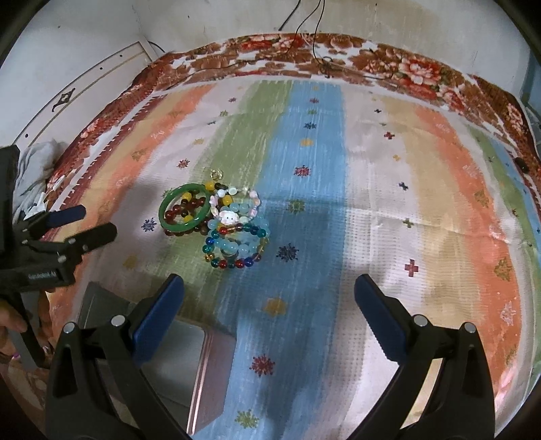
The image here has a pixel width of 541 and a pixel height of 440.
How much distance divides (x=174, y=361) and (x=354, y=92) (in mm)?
573

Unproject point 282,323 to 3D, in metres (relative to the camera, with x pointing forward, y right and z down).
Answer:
(0.174, 0.011, 0.095)

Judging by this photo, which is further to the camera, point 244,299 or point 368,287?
point 244,299

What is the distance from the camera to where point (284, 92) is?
419 mm

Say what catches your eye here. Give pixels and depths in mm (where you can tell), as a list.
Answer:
- open metal tin (199, 366): 101 mm
- white pearl bracelet (233, 207)
- small gold charm (215, 174): 288 mm
- green bangle (183, 208)
- striped bedspread (389, 175): 252 mm
- wall (360, 18)

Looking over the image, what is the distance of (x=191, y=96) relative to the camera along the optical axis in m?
0.47

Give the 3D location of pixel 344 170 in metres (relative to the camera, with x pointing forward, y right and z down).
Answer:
(0.264, 0.100, -0.066)

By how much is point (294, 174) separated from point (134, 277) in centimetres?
24.5

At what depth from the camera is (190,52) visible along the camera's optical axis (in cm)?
70.7

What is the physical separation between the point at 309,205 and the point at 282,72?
1.595ft

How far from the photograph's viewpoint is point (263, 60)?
576 mm

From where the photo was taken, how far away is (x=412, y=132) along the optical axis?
30.7 centimetres

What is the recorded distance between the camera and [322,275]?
0.644 feet

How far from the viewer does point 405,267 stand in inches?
7.36

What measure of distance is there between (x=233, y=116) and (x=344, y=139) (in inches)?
8.59

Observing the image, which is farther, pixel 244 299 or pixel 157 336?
pixel 244 299

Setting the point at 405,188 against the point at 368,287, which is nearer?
the point at 368,287

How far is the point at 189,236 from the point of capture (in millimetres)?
237
